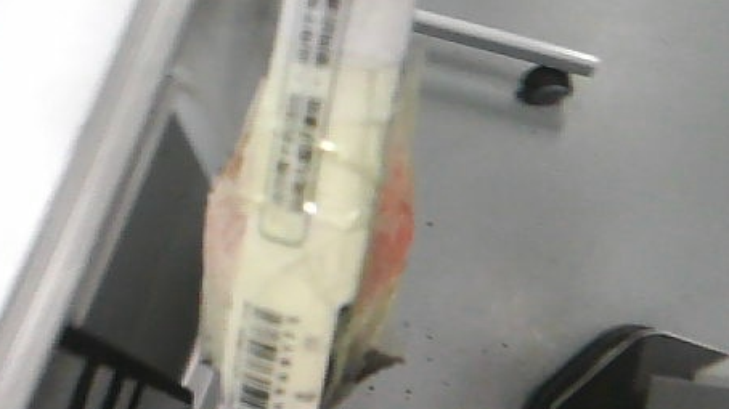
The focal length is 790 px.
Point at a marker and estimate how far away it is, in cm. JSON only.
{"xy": [309, 183], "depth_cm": 9.1}
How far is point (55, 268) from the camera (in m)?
0.242
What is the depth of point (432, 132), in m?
1.138
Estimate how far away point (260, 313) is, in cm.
9.6
